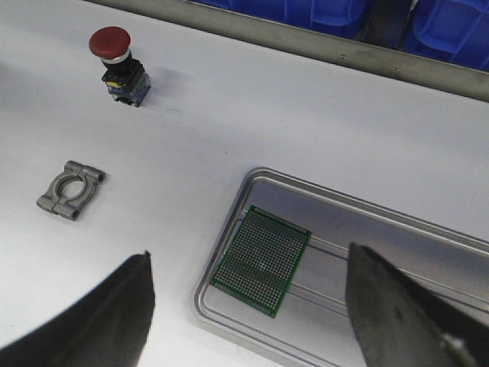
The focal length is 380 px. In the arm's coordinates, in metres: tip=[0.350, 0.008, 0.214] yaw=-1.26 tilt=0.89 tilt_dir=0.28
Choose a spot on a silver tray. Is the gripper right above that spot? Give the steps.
Silver tray: at (309, 332)
Going straight down, the gripper lands at: (243, 351)
Gap right in the image ≈ 0.051 m
Gap up in the image ≈ 0.012 m
Image right, in the arm's axes = (cos(yaw), sin(yaw)) = (cos(-1.26), sin(-1.26)) = (0.306, -0.952)
Image up, in the arm's axes = (-sin(yaw), cos(yaw)) = (0.952, 0.306)
Move = gap right × image right + gap up × image up = 0.051 × (0.306, -0.952) + 0.012 × (0.952, 0.306) = (0.027, -0.045) m
Target = tip + move = (0.350, 0.008) + (0.027, -0.045) = (0.377, -0.037) m
Distance to move = √(0.027² + (-0.045)²) = 0.052 m
Lined up (within 0.02 m)? 0.052 ≥ 0.02, so no
